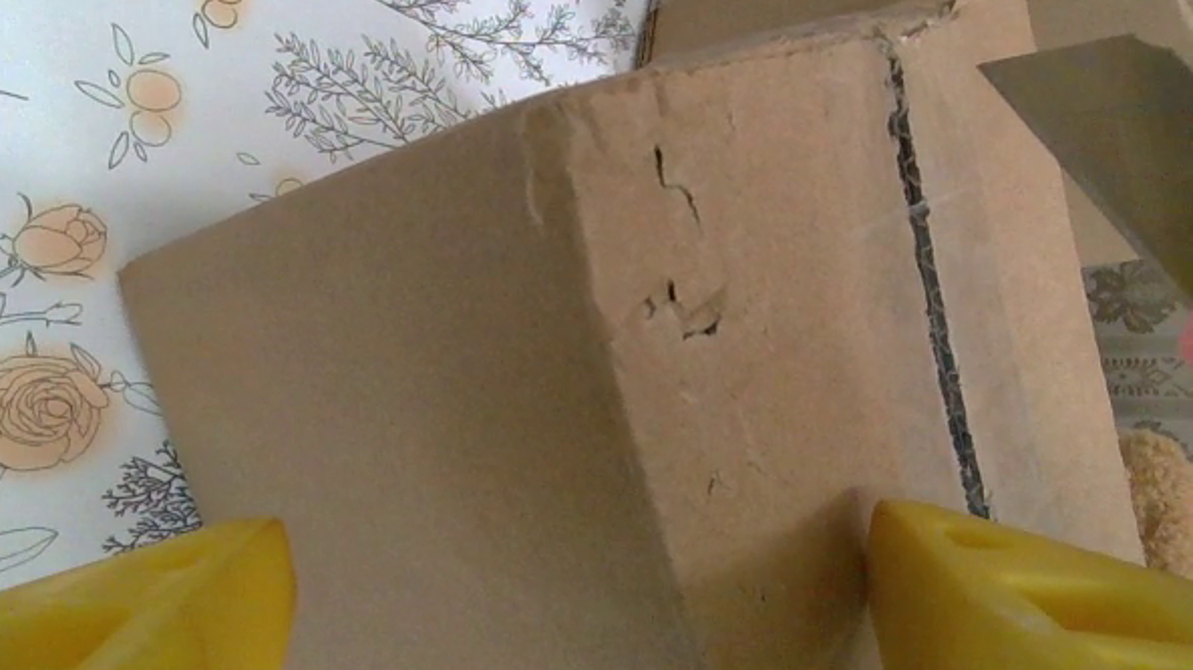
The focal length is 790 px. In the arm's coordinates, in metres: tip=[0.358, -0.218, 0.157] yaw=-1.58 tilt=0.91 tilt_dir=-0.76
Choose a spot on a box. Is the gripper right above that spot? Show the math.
Box: at (512, 385)
Spot straight below the gripper: (571, 549)
Offset right in the picture ~ -0.017 m
Offset up in the picture ~ 0.019 m
Picture right, in the arm's axes = (cos(yaw), sin(yaw)) = (cos(-1.58), sin(-1.58)) = (-0.009, -1.000)
Picture up, in the arm's axes = (-sin(yaw), cos(yaw)) = (1.000, -0.009)
Move = offset right * picture right + offset up * picture up = -0.017 * (-0.009, -1.000) + 0.019 * (1.000, -0.009) = (0.019, 0.017) m
Target = tip + move = (0.358, -0.218) + (0.019, 0.017) = (0.377, -0.201) m
Length of the move = sqrt(0.019**2 + 0.017**2) = 0.025 m
Lined up (within 0.02 m)? 0.025 >= 0.02, so no
